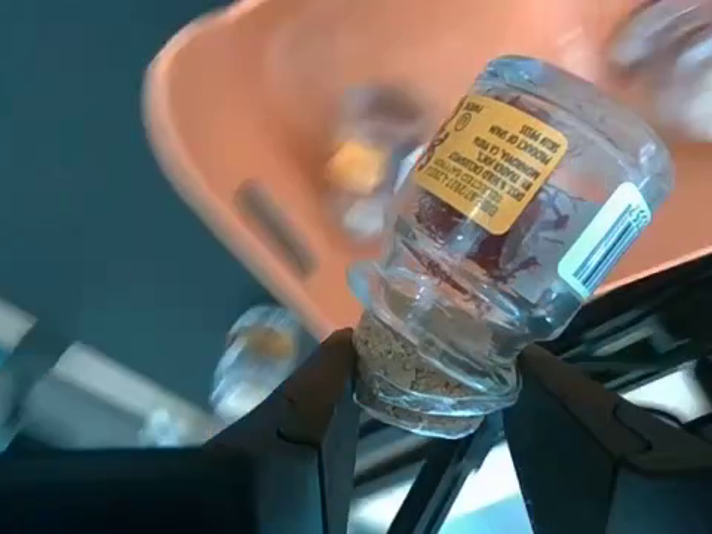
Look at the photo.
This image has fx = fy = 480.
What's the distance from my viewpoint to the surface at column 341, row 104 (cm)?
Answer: 21.2
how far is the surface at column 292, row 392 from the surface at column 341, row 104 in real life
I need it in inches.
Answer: 6.5
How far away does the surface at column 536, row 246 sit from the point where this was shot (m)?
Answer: 0.079
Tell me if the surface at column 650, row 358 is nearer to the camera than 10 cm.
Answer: No
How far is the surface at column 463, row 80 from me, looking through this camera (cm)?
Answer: 20.3
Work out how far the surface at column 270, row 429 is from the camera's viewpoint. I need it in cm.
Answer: 6.3
